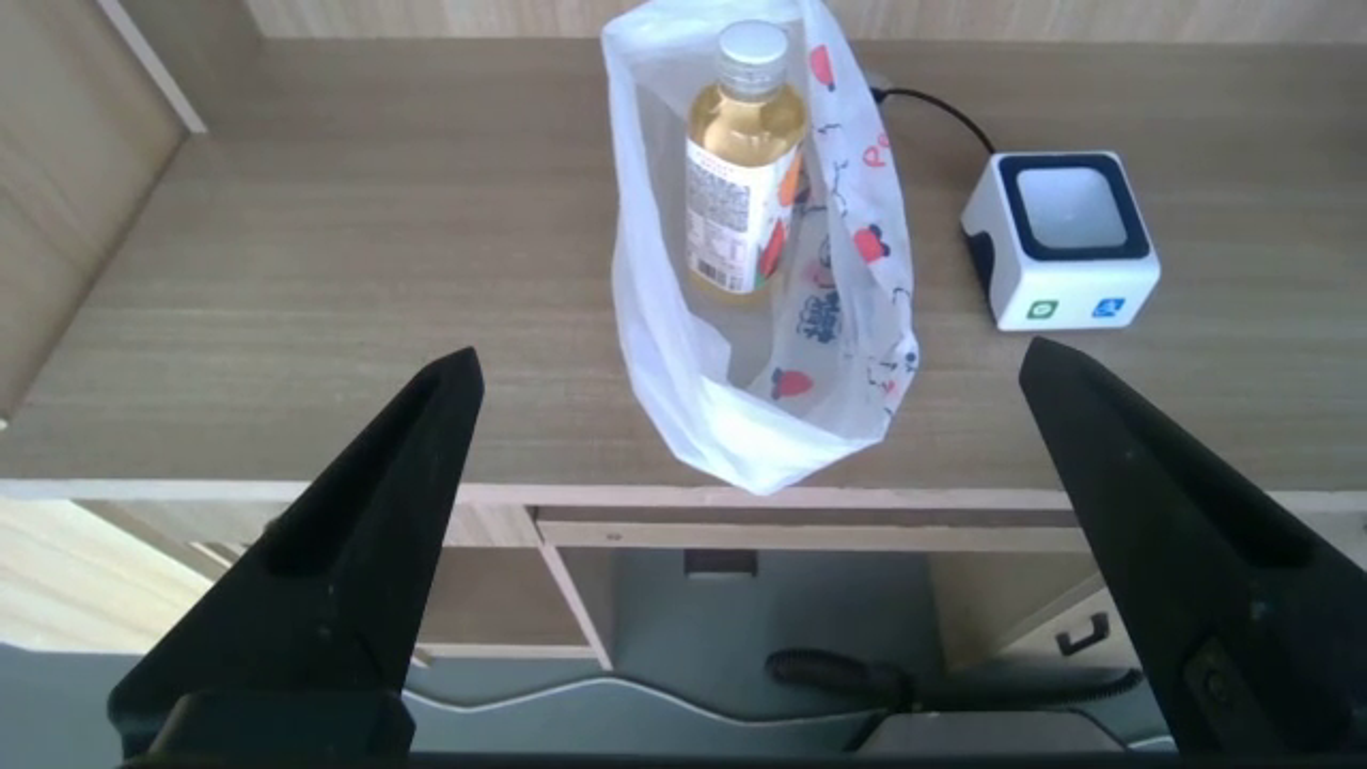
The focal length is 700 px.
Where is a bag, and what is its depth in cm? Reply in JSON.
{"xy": [827, 359], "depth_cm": 46.5}
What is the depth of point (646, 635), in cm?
106.6
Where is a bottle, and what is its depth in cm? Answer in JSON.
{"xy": [748, 116], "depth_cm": 38.1}
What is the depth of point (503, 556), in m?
1.01
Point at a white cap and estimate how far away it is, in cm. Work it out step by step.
Location: (752, 43)
Edges: (718, 59), (784, 59)
Span in the image = 784 - 718 = 66 px
True span ≈ 3.4 cm
Depth = focal length * true span / span in the image = 700 * 3.4 / 66 = 36.1 cm
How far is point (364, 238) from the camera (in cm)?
53.4
